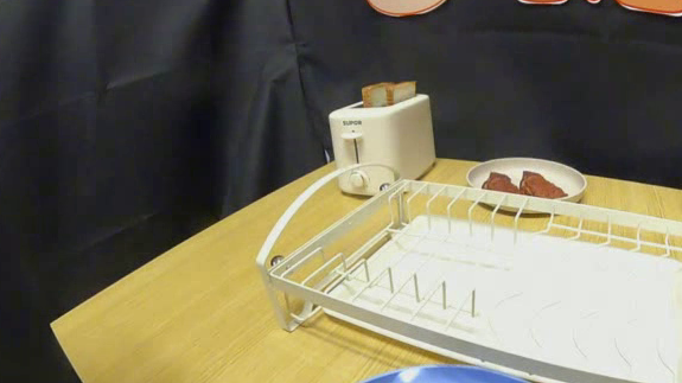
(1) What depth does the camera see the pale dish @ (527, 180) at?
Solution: About 0.577 m from the camera.
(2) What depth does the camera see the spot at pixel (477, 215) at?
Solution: About 0.505 m from the camera.
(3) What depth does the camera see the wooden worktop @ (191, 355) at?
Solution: About 0.314 m from the camera.
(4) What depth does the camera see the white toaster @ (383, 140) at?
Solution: About 0.574 m from the camera.
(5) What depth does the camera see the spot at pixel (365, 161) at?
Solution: About 0.600 m from the camera.
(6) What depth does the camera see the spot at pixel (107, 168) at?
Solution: About 0.776 m from the camera.
